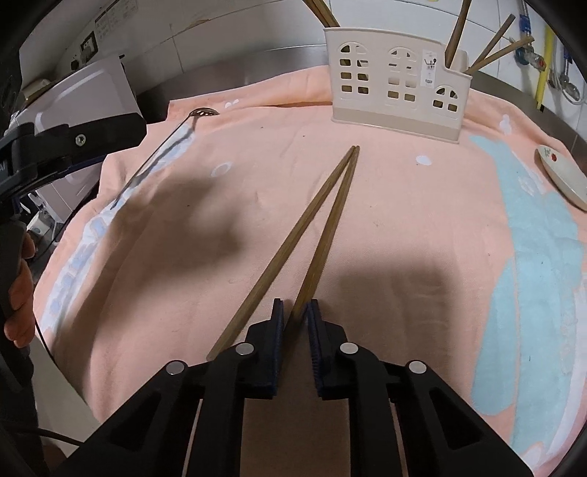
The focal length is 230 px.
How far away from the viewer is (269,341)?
0.275 feet

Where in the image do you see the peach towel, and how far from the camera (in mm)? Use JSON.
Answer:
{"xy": [404, 206], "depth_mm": 167}

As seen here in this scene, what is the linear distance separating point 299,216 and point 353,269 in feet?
0.197

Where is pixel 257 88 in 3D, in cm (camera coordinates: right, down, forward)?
(-6.4, -29.5, 33.5)

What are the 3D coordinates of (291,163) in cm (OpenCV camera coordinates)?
(-0.2, -8.8, 22.0)

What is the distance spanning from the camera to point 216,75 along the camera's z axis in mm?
329

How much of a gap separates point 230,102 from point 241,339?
43.4 cm

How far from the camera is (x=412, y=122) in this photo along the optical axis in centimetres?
23.3

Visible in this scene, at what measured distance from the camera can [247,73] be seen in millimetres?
323

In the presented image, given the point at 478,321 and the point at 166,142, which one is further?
the point at 166,142

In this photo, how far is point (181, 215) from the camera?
0.637 feet

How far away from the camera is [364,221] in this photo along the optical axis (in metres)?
0.162

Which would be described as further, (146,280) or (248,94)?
(248,94)

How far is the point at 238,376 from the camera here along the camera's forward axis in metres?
0.062

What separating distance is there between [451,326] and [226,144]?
0.312 meters

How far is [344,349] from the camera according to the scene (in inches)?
2.92

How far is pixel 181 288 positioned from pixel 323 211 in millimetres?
121

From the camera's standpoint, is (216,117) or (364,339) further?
(216,117)
